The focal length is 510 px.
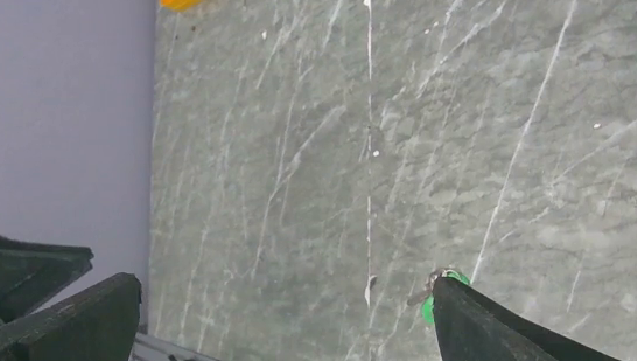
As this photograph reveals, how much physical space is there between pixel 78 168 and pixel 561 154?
744 millimetres

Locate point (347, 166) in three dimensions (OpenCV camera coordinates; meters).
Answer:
(0.030, -0.014, 0.539)

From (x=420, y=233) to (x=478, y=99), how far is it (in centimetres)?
12.6

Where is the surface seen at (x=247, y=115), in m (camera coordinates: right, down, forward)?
(-0.095, -0.086, 0.682)

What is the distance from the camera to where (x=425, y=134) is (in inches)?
18.52

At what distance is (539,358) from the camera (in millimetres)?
82

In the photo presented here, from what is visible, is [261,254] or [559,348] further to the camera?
[261,254]

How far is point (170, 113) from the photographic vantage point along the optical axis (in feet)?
2.776

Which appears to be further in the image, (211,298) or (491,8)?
(211,298)

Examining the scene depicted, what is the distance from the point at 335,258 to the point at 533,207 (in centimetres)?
21.9

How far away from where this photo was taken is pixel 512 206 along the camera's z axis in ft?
1.324

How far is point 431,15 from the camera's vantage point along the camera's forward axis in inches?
18.87

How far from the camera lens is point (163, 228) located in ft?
2.744

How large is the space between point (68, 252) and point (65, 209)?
44.1 cm

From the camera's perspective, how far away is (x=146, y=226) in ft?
2.991

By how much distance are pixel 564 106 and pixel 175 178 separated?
0.605 metres

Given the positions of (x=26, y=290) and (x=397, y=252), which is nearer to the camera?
(x=26, y=290)

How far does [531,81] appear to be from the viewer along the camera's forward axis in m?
0.403

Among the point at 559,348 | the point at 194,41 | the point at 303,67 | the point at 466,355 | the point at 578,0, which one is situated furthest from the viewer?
the point at 194,41

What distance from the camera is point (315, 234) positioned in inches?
22.30

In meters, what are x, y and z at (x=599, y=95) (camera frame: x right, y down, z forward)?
(0.197, -0.059, 0.366)

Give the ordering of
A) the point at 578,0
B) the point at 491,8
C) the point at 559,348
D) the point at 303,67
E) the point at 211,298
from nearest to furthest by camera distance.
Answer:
the point at 559,348 → the point at 578,0 → the point at 491,8 → the point at 303,67 → the point at 211,298

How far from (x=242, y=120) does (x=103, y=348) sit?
0.588 m
